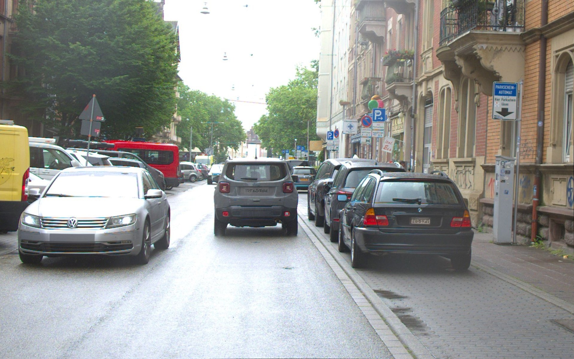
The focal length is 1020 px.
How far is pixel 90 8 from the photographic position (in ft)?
172

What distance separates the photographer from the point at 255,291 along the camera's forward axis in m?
12.0

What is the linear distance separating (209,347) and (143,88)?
156ft

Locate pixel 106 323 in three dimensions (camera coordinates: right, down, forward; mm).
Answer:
(-1672, 1371, 9596)

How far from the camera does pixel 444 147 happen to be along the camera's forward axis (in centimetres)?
3187

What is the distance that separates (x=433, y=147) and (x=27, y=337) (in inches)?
1094

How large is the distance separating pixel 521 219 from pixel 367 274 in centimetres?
857

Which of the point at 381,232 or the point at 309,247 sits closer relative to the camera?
the point at 381,232

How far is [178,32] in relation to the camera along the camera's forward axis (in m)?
65.3

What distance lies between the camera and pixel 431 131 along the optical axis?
117 feet

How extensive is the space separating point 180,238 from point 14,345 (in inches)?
450

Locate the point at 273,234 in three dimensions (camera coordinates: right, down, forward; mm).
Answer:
(-233, 1218, 21541)

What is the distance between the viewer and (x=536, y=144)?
2038 centimetres

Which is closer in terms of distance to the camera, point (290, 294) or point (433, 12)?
point (290, 294)

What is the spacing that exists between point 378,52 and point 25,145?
117 ft

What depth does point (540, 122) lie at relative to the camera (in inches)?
797

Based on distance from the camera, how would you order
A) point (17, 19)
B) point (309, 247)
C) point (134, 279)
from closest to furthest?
point (134, 279), point (309, 247), point (17, 19)

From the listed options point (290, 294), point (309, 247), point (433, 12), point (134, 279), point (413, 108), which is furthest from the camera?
point (413, 108)

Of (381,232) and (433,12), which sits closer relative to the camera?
(381,232)

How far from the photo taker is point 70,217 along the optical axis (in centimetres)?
1470

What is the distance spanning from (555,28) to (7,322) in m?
13.2

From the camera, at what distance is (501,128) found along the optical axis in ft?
78.0

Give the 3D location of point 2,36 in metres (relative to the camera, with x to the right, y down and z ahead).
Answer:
(-15.20, -7.44, 55.02)
